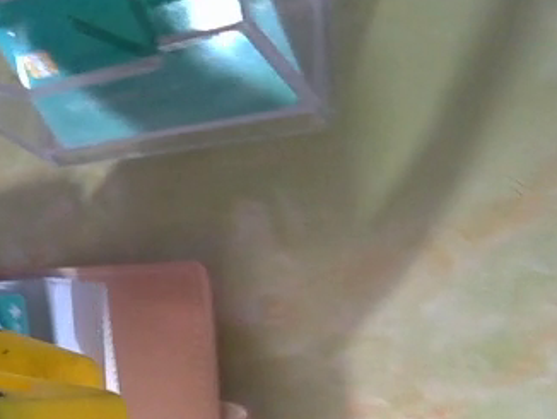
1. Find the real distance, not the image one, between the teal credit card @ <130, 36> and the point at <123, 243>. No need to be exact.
About 3in
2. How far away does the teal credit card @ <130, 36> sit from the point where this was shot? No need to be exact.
About 7in
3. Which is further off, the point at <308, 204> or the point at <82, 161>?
The point at <82, 161>
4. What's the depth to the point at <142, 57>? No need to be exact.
About 7in
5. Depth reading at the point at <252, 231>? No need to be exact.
About 8in
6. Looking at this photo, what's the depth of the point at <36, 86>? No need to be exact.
About 8in
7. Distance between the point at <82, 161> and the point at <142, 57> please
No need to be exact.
About 2in
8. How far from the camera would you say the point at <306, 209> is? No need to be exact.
About 8in
